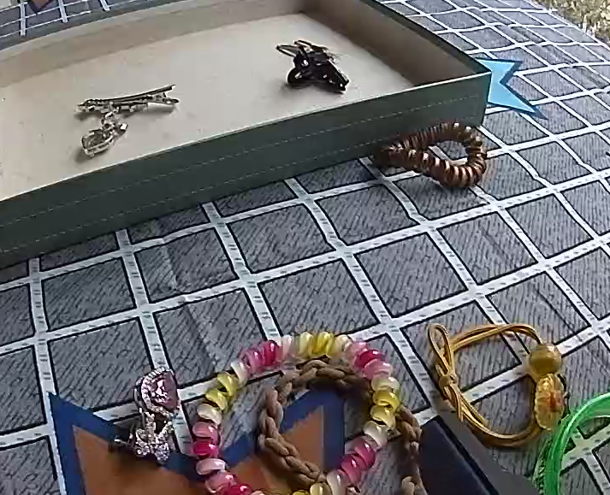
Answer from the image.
The shallow green tray at (x=197, y=186) lies at roughly 23.7 centimeters from the camera.
The vector from the silver clip at (x=120, y=113) to the purple brooch at (x=155, y=409) has a length of 20.3 centimeters.
The segment joining the surface at (x=41, y=202) and the shallow green tray at (x=197, y=186) has a length of 7.1 centimeters.
When the purple brooch at (x=155, y=409) and the surface at (x=294, y=291) are compared by distance to the camera, the closer is the purple brooch at (x=155, y=409).
Relative to the camera, the silver clip at (x=120, y=113) sits at a depth of 29.9 centimeters.
In camera coordinates, the surface at (x=347, y=84) has a depth of 31.4 centimeters.
Measured from the camera, the surface at (x=41, y=202) is 20.2 centimeters away.
The range from the camera to the surface at (x=63, y=346) is 18.3 centimeters.
